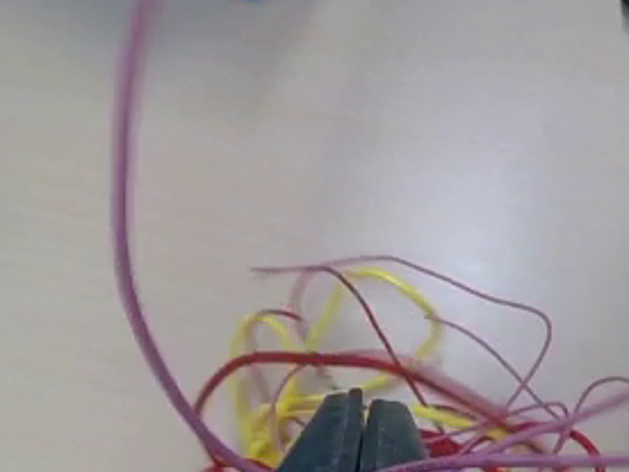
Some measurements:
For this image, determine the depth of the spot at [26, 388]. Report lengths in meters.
Approximately 0.34m.
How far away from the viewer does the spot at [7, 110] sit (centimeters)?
Approximately 39cm.
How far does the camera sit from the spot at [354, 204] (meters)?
Approximately 0.34m.
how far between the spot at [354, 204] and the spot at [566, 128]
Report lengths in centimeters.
Approximately 9cm.
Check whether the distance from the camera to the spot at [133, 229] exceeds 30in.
No.
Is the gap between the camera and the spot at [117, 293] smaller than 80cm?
Yes.
